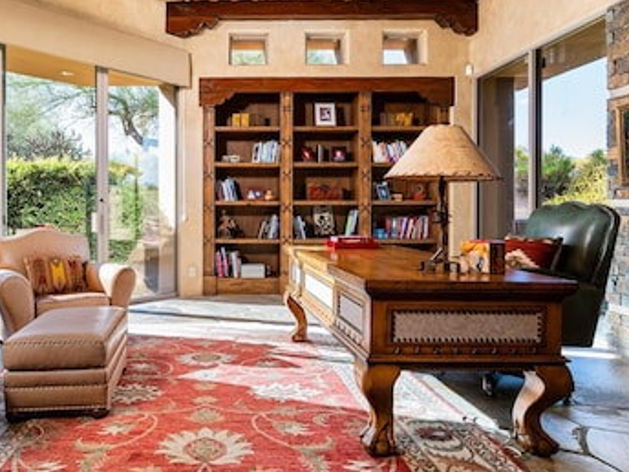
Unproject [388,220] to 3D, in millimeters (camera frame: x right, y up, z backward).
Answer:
(822, 192, -6918)

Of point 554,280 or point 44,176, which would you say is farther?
point 44,176

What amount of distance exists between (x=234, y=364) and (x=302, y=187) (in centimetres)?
361

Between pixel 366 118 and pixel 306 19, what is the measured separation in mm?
1326

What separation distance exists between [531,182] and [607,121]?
1.06 metres

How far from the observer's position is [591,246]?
3446mm

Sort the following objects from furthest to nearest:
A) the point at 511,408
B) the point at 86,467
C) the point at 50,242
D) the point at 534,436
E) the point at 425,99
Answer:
the point at 425,99 > the point at 50,242 > the point at 511,408 > the point at 534,436 > the point at 86,467

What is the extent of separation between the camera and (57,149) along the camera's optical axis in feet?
16.3

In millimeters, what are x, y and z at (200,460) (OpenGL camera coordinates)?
(-466, -896, -2269)

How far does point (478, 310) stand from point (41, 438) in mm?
1927

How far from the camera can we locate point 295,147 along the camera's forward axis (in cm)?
682

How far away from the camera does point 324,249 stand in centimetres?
388

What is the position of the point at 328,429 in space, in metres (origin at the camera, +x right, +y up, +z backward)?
(0.05, -0.88, -2.69)

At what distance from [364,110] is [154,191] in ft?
8.44

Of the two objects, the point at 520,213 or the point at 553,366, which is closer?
the point at 553,366

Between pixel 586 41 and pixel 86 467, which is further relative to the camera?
pixel 586 41

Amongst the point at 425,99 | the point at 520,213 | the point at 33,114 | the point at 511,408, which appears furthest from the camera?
the point at 425,99

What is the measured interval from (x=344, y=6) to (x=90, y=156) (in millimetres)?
3312

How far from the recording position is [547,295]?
2.41 m

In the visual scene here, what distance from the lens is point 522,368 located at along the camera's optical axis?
8.03 ft

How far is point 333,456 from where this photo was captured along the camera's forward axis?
2.39 m

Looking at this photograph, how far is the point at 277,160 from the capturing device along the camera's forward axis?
657 centimetres

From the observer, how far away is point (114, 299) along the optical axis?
3.80 metres
